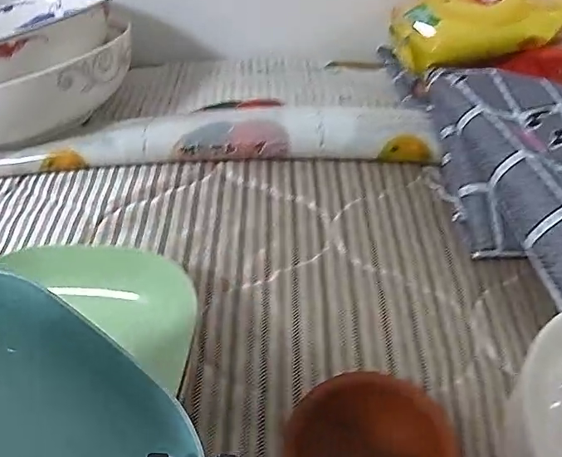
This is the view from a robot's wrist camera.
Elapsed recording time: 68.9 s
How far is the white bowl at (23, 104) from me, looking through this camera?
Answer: Estimated at 32.7 cm.
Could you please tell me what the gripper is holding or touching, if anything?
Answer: Nothing that can be seen
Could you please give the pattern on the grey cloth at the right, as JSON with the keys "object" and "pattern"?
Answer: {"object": "grey cloth", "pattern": "white crossing lines"}
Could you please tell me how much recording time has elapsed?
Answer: The elapsed recording time is 68.9 s.
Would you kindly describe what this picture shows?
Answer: Several dishes, including a green one, a teal one and stacked white bowls, sit on a striped quilted fabric alongside a grey cloth, a yellow packet and a reddish-brown round object.
